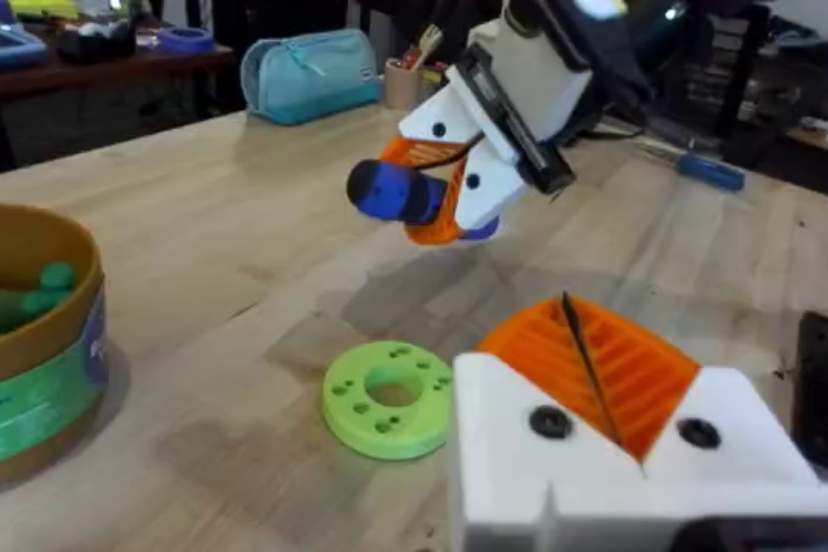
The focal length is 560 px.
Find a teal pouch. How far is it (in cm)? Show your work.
Position in the image: (313, 71)
Endpoints: (304, 35), (315, 118)
Span in the image = √((315 − 304)² + (118 − 35)²) = 84 px
True span ≈ 10.5 cm
Depth = focal length × true span / span in the image = 560 × 10.5 / 84 = 70.0 cm
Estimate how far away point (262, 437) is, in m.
0.329
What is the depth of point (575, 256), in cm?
56.0
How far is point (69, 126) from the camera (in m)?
2.189
